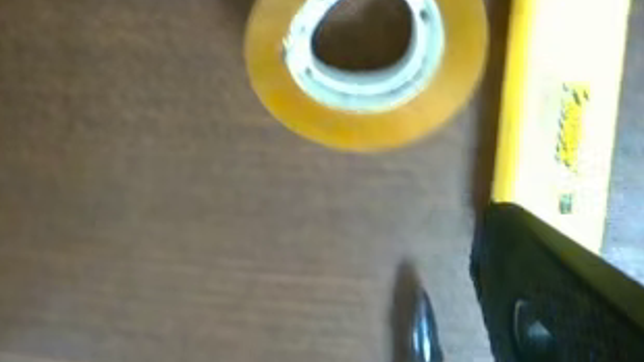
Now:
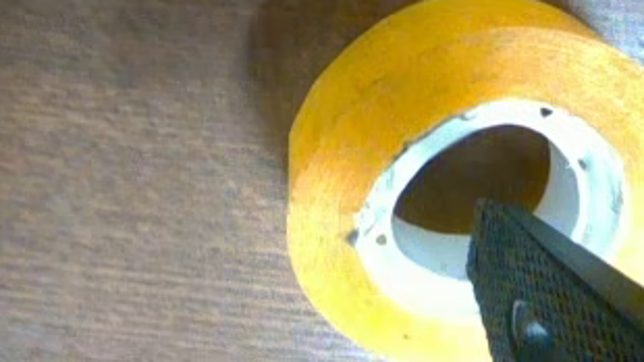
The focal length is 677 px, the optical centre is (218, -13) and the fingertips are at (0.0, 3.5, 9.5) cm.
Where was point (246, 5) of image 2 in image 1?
out of view
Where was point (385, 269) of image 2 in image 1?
[305, 93]
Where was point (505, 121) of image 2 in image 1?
out of view
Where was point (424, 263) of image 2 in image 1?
[334, 96]
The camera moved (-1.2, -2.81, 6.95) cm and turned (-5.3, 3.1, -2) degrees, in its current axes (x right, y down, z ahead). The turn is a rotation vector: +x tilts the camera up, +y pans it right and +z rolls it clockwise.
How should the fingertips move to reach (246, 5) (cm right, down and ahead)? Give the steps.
Match in image 1: out of view, so can't triangulate
Depth: about 10.9 cm
Right of the camera = (x - centre x) * depth / focal length = (246 - 218) * 10.9 / 677 = 0.5 cm
Down from the camera = (y - centre y) * depth / focal length = (5 - (-13)) * 10.9 / 677 = 0.3 cm
From the fingertips = (right, down, depth) - fingertips = (0.5, 0.3, 10.9) - (0.0, 3.5, 9.5) = (0.5, -3.2, 1.4) cm
Would the fingertips close on that exact spot? no
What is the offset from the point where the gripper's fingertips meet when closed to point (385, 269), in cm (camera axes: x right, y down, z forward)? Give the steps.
Match in image 1: (305, 93)
Lens distortion: small
With the camera's turn undone = (305, 93) rotated by (5.3, -3.1, 2) degrees = (265, 31)
Shift in y = 31 - 269 = -238 px
Pixels from centre = 31 - (-13) = 44 px
Depth = (focal length * move down - pixels from centre * move ahead) / shift = (677 * (-2.81) - 44 * 6.95) / (-238) = (-1902.37 - 305.8) / (-238) = -2208.17 / (-238) = 9.3 cm
Right of the camera = (x - centre x) * depth / focal length = (385 - 218) * 9.3 / 677 = 2.3 cm
Down from the camera = (y - centre y) * depth / focal length = (269 - (-13)) * 9.3 / 677 = 3.9 cm
From the fingertips = (right, down, depth) - fingertips = (2.3, 3.9, 9.3) - (0.0, 3.5, 9.5) = (2.3, 0.4, -0.2) cm
Would the fingertips close on that exact spot? maybe
